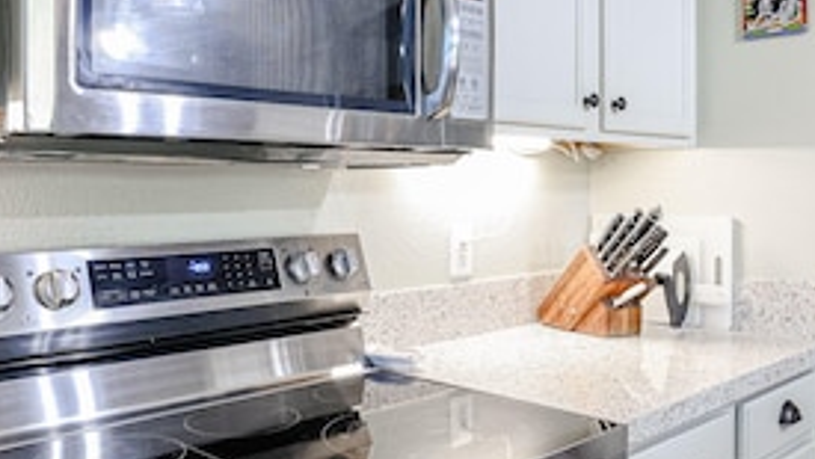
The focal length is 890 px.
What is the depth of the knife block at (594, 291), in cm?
206.8
